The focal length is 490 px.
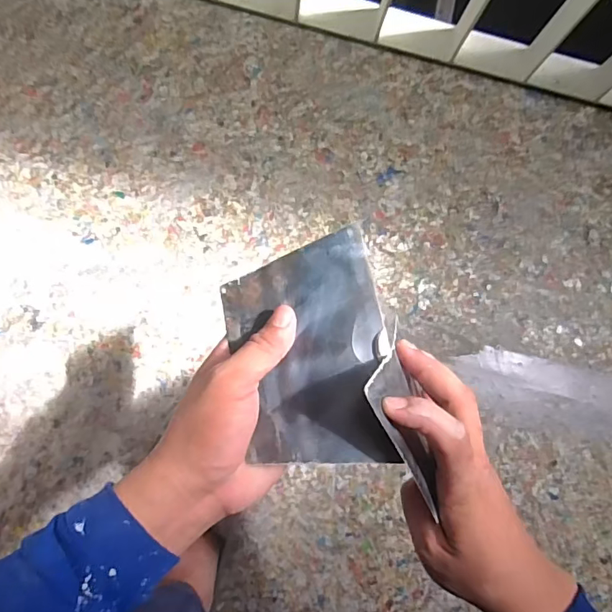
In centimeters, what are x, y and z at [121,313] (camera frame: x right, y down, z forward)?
(-21.3, 1.1, 56.7)

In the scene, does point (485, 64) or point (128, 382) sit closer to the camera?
point (128, 382)

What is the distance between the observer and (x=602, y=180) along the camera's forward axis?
0.66 meters

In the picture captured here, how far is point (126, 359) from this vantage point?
56.0 centimetres

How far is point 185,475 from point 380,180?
0.47 m

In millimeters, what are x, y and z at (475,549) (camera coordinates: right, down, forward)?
(95, 136, 259)

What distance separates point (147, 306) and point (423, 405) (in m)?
0.41

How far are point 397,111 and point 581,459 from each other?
49.5cm

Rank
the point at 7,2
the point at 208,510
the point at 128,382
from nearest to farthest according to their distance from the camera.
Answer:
the point at 208,510 → the point at 128,382 → the point at 7,2

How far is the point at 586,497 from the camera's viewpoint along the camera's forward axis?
23.06 inches

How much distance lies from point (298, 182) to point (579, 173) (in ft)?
1.22

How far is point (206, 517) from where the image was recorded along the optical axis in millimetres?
271

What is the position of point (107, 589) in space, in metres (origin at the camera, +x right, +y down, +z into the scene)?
(-0.102, 0.146, 0.238)

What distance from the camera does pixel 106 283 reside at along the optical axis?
57.2 centimetres

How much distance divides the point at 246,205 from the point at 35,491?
1.331ft

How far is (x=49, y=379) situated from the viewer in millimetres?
545

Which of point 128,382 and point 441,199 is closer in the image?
point 128,382

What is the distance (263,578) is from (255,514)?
0.240 ft

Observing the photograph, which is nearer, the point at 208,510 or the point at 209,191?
the point at 208,510

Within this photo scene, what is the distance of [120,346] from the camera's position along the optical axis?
562 millimetres

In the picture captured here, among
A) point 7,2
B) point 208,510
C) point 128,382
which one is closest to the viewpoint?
point 208,510

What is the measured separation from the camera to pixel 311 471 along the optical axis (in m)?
0.56

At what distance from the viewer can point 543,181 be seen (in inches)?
25.46
